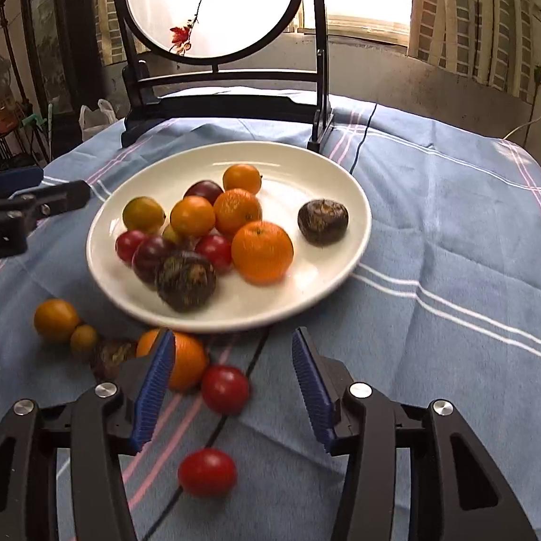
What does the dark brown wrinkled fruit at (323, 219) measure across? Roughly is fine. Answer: 42 mm
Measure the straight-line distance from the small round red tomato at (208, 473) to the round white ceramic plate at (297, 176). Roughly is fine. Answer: 284 mm
